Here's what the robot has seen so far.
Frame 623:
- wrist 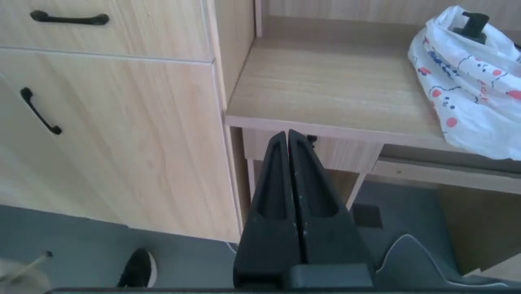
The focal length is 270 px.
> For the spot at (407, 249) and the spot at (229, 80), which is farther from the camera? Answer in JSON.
{"result": "spot at (407, 249)"}
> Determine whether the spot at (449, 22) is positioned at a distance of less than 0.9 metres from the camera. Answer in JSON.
{"result": true}
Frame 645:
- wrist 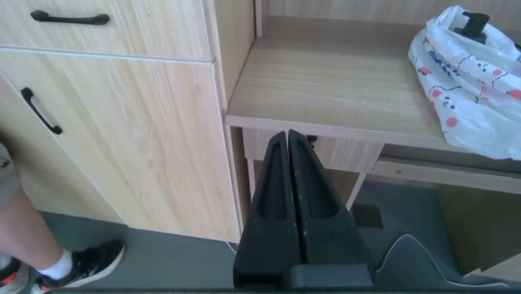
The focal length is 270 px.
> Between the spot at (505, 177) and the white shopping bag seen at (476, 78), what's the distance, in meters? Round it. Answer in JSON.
{"result_m": 0.22}
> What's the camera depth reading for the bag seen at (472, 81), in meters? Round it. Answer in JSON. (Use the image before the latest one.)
{"result_m": 0.43}
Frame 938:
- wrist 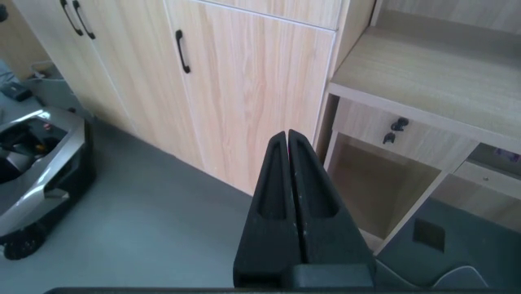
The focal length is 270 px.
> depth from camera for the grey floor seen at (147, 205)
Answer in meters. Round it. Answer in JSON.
{"result_m": 0.95}
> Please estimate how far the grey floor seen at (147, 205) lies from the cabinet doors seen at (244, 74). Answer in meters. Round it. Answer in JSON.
{"result_m": 0.62}
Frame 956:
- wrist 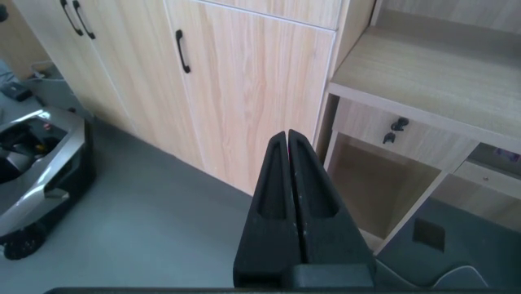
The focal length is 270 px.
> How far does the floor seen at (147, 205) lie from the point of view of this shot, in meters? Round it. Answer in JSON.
{"result_m": 0.95}
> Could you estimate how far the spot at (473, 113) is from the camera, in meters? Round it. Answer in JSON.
{"result_m": 0.48}
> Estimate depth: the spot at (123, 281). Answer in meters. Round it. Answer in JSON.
{"result_m": 0.80}
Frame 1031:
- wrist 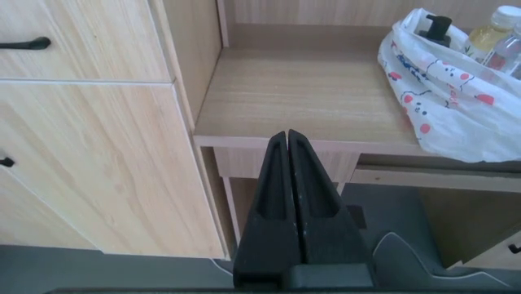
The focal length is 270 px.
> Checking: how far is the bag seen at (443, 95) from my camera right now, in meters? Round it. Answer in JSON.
{"result_m": 0.42}
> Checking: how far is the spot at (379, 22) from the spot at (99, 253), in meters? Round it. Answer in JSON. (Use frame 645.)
{"result_m": 1.06}
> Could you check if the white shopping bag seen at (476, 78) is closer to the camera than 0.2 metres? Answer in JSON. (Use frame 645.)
{"result": false}
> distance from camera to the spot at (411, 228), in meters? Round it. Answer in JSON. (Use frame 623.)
{"result_m": 0.96}
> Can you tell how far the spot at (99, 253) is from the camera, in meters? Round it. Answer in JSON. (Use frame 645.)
{"result_m": 0.84}
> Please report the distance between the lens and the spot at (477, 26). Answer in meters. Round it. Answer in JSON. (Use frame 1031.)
{"result_m": 0.68}
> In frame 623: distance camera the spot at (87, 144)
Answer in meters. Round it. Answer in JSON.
{"result_m": 0.58}
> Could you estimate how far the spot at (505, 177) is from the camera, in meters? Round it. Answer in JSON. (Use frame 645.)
{"result_m": 0.51}
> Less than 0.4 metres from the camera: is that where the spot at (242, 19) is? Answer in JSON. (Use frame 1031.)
{"result": false}
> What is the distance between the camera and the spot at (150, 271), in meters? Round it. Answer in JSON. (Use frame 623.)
{"result_m": 0.81}
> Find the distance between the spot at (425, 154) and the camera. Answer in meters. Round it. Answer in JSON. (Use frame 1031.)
{"result_m": 0.44}
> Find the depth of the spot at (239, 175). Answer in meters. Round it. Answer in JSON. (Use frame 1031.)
{"result_m": 0.54}
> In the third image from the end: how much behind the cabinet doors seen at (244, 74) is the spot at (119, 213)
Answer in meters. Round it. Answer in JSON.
{"result_m": 0.32}
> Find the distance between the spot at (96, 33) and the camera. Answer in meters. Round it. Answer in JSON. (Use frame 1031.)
{"result_m": 0.32}
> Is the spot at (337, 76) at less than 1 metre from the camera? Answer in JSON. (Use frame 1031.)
{"result": true}
